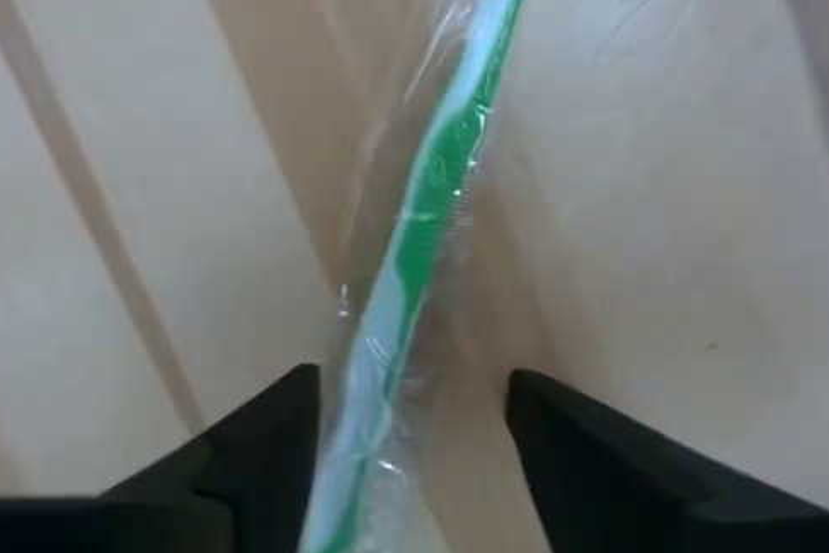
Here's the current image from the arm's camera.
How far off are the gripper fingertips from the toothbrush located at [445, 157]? approximately 4.4 cm
